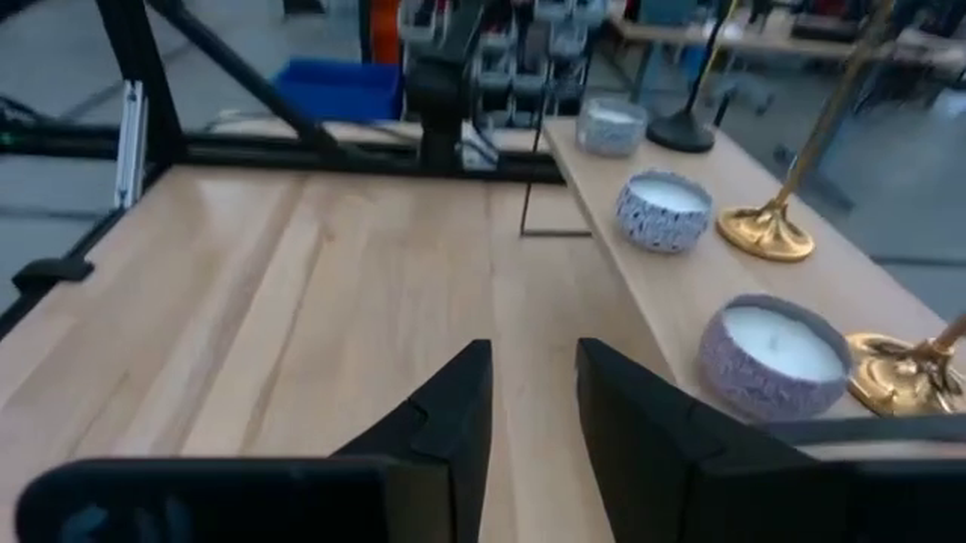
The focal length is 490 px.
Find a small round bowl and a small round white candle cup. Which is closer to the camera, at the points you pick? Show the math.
Small round bowl: at (661, 201), depth ≈ 32.2 cm
Small round white candle cup: at (776, 359), depth ≈ 21.3 cm
Depths: 21.3 < 32.2
Closer: small round white candle cup
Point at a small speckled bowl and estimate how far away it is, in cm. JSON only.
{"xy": [773, 394], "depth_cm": 20.9}
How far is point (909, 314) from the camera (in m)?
0.30
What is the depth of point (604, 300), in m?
0.52
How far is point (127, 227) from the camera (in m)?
0.54
